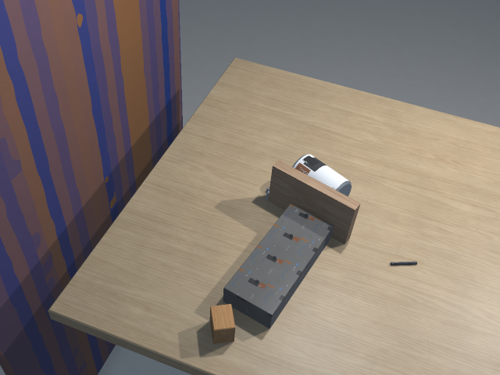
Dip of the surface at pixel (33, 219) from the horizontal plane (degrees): 90 degrees
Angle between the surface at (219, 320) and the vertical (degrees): 90 degrees
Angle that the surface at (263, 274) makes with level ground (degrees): 0 degrees
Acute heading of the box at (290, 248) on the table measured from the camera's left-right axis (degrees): 58 degrees
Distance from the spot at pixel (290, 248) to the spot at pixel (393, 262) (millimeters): 201 mm
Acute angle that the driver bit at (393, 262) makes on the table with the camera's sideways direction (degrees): 5 degrees
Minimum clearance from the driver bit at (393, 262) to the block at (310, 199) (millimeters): 89 mm
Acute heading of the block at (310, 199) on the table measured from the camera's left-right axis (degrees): 36 degrees
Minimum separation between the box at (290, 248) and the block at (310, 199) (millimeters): 8 mm
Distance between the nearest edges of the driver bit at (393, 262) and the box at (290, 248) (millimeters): 119 mm
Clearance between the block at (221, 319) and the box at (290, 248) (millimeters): 19 mm
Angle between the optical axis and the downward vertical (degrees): 44 degrees
